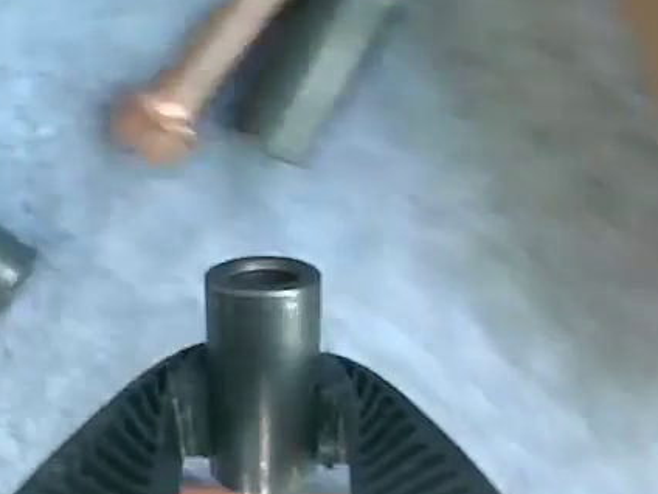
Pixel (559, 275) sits 6.3 inches from the camera.
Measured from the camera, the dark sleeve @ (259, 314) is 4.2 inches away.
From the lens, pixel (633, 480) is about 6.8 inches away.
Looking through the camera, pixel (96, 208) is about 5.9 inches away.
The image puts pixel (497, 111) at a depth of 6.1 inches.
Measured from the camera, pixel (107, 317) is 6.1 inches away.
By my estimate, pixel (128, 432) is 4.0 inches from the camera.
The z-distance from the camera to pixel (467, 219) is 6.2 inches.
